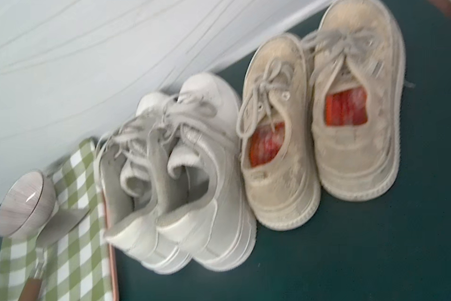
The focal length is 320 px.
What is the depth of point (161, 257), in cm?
36.3
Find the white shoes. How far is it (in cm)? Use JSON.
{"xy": [200, 216], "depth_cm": 29.9}
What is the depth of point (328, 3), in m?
0.487
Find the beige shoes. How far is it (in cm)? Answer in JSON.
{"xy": [288, 177], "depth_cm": 31.1}
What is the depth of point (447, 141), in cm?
31.6
